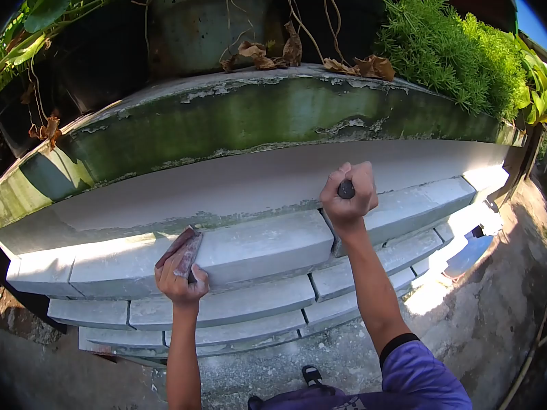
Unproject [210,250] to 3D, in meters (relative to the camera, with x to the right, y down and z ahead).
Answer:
(-0.114, 0.082, 0.361)

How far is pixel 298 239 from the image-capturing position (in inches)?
14.71

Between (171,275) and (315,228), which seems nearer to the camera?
(171,275)

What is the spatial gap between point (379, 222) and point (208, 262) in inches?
13.53

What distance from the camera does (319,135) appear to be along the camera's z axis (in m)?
0.22

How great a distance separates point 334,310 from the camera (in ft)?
2.58

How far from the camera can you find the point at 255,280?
577 millimetres

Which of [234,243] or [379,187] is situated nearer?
[234,243]

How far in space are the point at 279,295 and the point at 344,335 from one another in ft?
3.73

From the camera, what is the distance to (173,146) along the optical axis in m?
0.18

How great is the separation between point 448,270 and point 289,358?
1618 mm

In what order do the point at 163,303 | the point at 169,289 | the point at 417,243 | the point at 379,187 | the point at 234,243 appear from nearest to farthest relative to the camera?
the point at 169,289
the point at 234,243
the point at 379,187
the point at 163,303
the point at 417,243

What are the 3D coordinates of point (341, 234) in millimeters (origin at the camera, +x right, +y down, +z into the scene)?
(110, 48, 324)

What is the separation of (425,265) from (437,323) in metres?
0.96

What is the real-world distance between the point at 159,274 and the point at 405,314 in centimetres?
187.4

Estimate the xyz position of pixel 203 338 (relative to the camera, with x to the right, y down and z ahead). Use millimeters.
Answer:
(-275, 527, 673)

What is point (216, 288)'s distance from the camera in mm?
557

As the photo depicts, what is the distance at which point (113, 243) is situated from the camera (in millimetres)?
360

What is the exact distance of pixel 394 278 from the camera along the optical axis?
2.760 ft

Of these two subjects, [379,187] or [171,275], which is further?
[379,187]

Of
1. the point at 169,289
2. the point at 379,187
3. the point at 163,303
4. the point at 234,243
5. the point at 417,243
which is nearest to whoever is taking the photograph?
the point at 169,289

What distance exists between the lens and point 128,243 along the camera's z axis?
14.34 inches

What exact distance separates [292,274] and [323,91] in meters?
0.52
